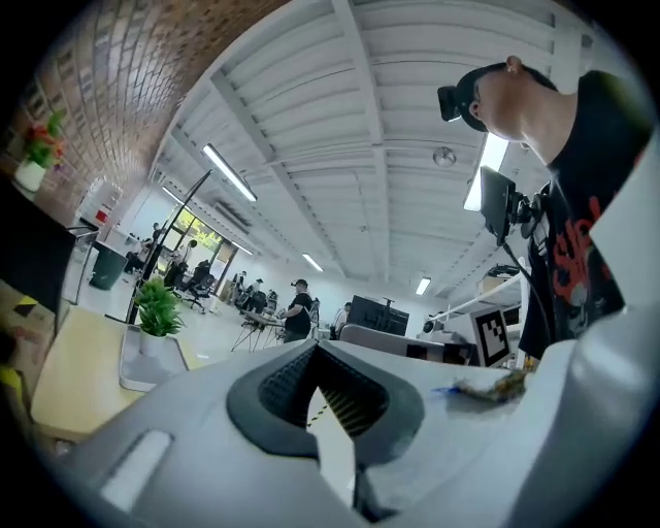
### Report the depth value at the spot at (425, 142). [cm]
118.3 cm

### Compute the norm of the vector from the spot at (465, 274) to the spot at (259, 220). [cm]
526.9 cm

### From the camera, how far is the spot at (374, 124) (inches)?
42.4 in

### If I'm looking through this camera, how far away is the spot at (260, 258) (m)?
4.789 m

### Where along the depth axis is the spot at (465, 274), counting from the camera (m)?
2.974 m

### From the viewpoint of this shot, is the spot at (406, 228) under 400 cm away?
yes

